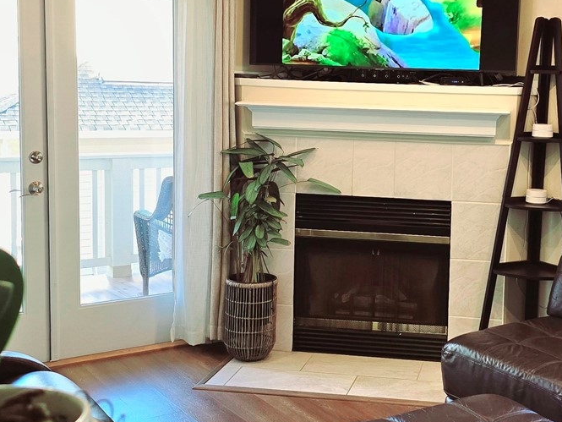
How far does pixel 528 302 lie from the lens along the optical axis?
4357 millimetres

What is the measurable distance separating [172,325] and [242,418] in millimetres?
1136

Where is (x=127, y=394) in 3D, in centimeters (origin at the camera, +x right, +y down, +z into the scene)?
(-72, 87, 413)

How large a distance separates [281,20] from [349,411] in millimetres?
2174

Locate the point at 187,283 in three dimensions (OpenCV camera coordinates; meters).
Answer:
(-0.51, 0.40, 4.74)

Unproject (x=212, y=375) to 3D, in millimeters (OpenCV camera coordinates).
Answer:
(-337, 842, 4368)

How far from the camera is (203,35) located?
456 cm

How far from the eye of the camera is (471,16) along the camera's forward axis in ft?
14.4

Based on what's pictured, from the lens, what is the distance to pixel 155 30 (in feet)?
15.0

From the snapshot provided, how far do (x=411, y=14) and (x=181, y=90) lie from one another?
133 cm

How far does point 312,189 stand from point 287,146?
0.28 m

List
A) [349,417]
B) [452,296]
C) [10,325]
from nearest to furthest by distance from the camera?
[10,325] → [349,417] → [452,296]

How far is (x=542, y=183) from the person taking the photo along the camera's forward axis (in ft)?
14.1

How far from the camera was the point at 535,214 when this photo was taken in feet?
14.4

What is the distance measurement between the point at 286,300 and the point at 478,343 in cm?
161

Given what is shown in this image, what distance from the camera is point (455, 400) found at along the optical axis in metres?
3.14

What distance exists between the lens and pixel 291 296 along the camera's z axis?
4779mm

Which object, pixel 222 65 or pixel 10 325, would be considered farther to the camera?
pixel 222 65

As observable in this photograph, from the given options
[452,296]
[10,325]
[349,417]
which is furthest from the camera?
[452,296]

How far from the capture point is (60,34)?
4348mm

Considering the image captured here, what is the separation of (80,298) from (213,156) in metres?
1.03

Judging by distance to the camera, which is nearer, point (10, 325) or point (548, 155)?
point (10, 325)
